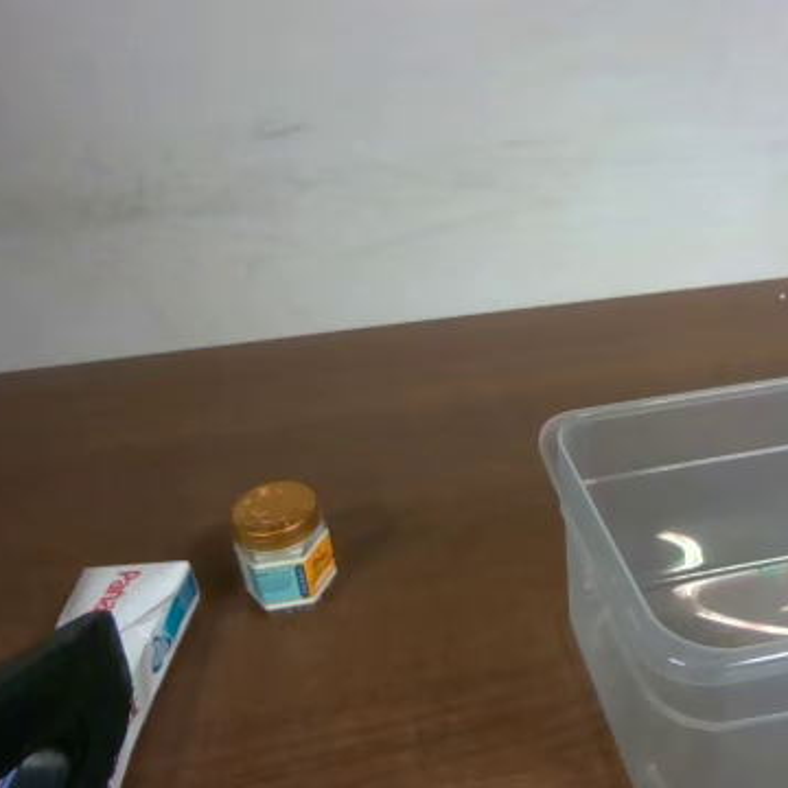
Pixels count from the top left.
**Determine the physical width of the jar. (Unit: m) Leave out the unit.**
0.040

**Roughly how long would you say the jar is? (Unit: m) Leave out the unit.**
0.059

